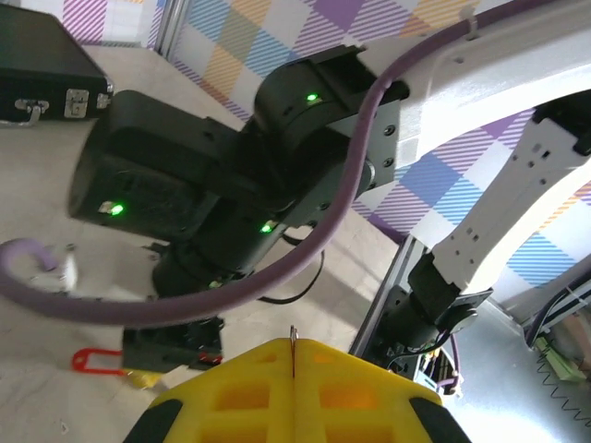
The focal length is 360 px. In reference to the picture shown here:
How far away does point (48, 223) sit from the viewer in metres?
0.38

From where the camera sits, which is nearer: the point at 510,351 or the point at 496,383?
the point at 496,383

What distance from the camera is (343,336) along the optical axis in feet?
1.55

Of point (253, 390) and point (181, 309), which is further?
point (181, 309)

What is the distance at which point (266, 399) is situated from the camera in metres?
0.07

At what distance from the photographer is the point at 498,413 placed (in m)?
0.51

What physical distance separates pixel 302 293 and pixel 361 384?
42.2 cm

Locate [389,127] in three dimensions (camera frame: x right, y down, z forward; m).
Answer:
(0.052, -0.050, 0.189)

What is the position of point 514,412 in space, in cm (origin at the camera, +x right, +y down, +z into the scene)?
(33.2, 28.0, 53.0)

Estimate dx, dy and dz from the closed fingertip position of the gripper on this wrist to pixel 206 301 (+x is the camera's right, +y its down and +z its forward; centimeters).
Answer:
(-2.5, -1.3, 1.1)

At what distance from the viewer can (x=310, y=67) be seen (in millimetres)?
209

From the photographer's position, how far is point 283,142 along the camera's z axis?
18.9cm

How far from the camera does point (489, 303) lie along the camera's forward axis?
0.74 m

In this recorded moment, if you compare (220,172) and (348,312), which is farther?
(348,312)

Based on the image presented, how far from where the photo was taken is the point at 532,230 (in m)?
0.36

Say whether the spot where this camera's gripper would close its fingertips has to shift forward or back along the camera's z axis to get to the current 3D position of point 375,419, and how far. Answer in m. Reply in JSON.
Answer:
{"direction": "back", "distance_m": 0.034}

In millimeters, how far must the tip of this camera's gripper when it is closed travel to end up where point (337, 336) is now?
394

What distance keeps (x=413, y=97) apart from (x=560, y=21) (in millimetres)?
92

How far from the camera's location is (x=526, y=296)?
73.4 cm

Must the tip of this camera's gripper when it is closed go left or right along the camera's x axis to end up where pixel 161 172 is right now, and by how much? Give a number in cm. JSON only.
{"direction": "left", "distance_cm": 6.3}

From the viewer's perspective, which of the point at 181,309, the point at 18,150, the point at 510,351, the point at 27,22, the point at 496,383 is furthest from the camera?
the point at 510,351

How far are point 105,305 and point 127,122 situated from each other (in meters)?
0.09

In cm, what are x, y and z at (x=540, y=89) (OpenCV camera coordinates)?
(14.8, -7.9, 21.2)

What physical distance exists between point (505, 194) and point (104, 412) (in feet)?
1.32

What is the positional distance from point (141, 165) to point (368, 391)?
0.472 ft

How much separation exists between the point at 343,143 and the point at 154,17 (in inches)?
33.30

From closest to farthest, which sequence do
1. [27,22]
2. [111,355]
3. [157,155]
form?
[157,155] < [111,355] < [27,22]
